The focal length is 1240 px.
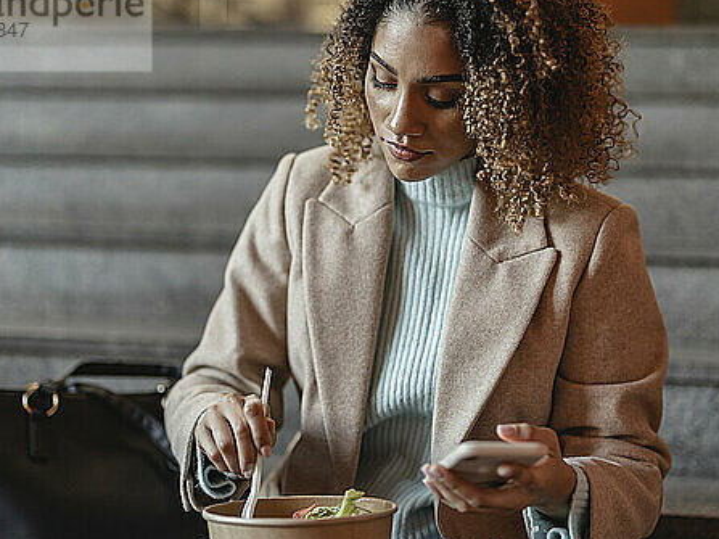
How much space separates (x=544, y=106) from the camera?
4.33 ft

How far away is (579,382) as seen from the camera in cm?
134

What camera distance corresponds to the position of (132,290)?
2266 millimetres

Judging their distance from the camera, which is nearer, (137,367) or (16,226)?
(137,367)

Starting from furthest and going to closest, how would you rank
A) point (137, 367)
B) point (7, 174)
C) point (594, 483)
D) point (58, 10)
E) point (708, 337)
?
point (58, 10), point (7, 174), point (708, 337), point (137, 367), point (594, 483)

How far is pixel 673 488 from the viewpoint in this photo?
1783mm

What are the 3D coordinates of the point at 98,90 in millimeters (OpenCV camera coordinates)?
(-578, -396, 2764)

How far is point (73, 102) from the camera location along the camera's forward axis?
2.77 metres

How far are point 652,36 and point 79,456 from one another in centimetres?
180

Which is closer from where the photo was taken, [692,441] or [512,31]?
[512,31]

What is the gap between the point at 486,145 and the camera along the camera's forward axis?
4.27ft

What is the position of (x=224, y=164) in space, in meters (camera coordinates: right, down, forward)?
(-0.27, -0.21, 2.46)

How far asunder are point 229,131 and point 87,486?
1.37m

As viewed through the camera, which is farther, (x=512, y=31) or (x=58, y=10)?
(x=58, y=10)

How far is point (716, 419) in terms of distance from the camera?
185 cm

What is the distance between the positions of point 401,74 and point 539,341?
326 mm

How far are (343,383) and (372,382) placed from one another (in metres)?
0.04

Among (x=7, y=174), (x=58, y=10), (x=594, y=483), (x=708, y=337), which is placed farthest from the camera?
(x=58, y=10)

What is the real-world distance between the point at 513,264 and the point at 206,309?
994 mm

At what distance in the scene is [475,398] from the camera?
4.37 ft

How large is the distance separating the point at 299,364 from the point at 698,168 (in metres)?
1.14

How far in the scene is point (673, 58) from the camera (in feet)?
9.16

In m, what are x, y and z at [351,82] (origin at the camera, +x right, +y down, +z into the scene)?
(-0.01, -0.21, 1.43)
